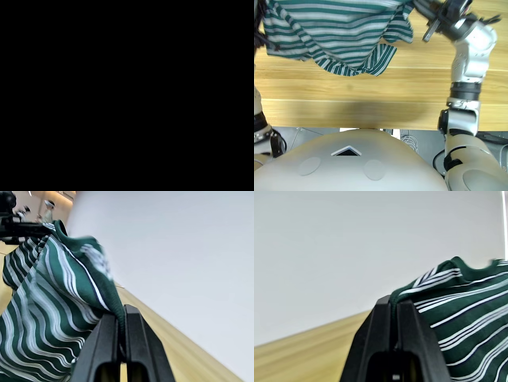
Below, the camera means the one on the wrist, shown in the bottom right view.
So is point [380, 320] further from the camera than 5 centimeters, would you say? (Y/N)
Y.
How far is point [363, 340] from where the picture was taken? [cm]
Approx. 5.9 centimeters.
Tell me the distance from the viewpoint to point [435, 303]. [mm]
Approx. 94 millimeters.
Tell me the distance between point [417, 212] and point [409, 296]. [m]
Approx. 0.680 meters.
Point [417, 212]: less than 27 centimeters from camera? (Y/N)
N.
